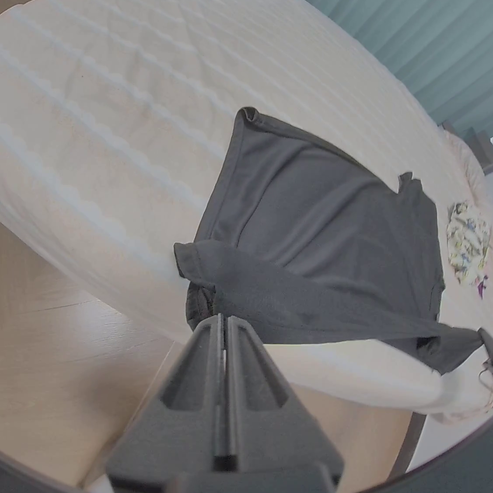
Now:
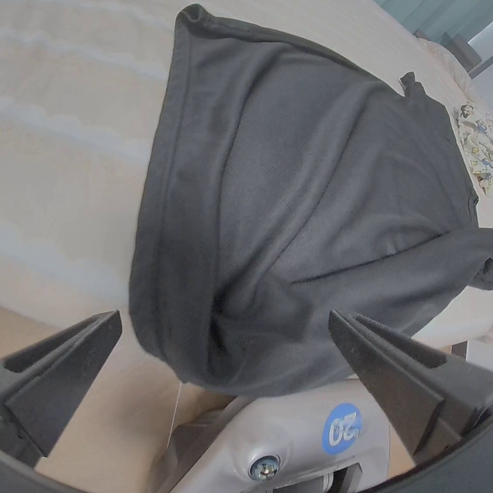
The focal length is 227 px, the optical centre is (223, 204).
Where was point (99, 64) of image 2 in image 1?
[185, 136]
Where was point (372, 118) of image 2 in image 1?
[357, 208]
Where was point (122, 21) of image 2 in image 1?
[202, 102]
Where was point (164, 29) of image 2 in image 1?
[229, 117]
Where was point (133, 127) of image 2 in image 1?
[199, 187]
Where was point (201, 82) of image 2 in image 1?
[244, 166]
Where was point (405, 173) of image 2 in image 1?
[370, 253]
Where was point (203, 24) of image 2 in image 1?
[255, 123]
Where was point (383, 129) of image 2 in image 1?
[363, 217]
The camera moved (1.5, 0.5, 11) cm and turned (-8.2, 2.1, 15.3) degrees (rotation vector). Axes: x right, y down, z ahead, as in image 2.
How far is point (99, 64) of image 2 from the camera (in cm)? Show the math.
Same point in image 1: (185, 136)
Lens distortion: too large to triangulate
Estimated depth ~ 14.8 cm
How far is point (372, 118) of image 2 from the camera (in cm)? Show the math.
Same point in image 1: (357, 208)
Lens distortion: too large to triangulate
Estimated depth ~ 23.6 cm
